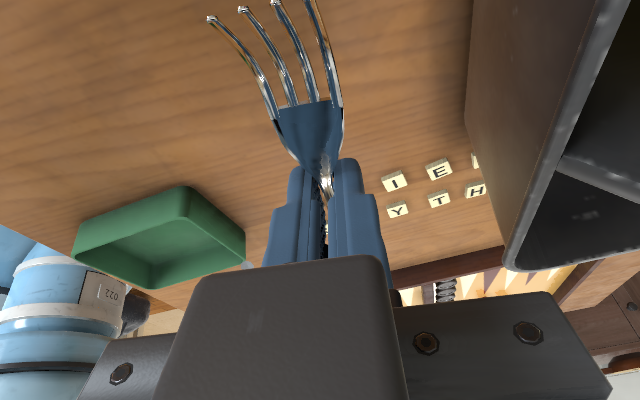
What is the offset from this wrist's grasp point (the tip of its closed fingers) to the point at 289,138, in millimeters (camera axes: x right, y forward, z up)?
(-15, -33, 17)

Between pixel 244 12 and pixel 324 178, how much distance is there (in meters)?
0.08

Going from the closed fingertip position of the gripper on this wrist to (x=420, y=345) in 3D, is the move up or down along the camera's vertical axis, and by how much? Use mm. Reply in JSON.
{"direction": "down", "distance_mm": 32}

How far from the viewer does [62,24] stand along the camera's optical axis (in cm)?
18.3

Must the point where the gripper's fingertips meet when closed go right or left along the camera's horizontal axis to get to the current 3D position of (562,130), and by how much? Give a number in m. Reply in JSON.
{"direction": "right", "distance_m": 0.079}

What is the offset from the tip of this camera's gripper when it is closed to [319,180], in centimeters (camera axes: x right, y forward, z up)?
(-0.4, -1.6, 0.3)

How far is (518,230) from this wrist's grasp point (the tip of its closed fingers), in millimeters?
103

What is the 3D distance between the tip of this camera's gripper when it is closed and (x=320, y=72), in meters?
0.10

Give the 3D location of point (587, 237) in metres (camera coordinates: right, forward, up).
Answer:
(0.178, 0.235, -0.025)

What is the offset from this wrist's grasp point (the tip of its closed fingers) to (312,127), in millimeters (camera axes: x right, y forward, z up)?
(-7, -36, 20)

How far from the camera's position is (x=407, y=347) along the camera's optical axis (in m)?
0.07

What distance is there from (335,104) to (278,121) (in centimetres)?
2.0

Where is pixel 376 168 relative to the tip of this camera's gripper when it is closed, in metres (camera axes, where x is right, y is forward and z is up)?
(0.046, 0.155, 0.023)

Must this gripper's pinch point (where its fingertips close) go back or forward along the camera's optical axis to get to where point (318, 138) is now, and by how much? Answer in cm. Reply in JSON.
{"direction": "back", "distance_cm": 3.3}

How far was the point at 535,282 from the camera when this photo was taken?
1.987ft

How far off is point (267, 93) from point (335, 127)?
0.03 metres

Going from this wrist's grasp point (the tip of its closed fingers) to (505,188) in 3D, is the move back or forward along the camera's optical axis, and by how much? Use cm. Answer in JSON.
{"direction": "forward", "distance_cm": 4.3}

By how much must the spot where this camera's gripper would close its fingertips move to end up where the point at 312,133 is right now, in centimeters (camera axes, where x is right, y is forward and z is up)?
(-0.7, -3.4, 1.8)

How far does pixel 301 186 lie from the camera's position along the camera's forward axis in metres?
0.14

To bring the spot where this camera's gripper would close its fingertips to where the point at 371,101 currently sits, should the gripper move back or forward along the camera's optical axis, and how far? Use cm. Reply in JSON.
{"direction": "forward", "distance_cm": 9.3}
